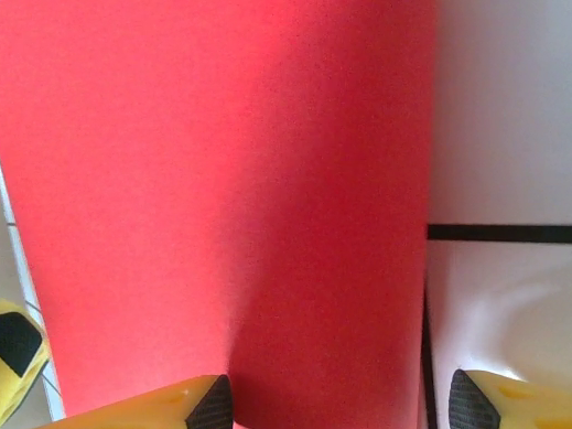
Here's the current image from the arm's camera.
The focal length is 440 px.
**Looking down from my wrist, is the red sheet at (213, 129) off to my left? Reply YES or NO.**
YES

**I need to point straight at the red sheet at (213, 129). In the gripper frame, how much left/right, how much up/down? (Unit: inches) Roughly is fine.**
1 in to the left, 2 in up

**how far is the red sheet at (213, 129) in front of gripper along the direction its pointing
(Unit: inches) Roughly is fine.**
1 in

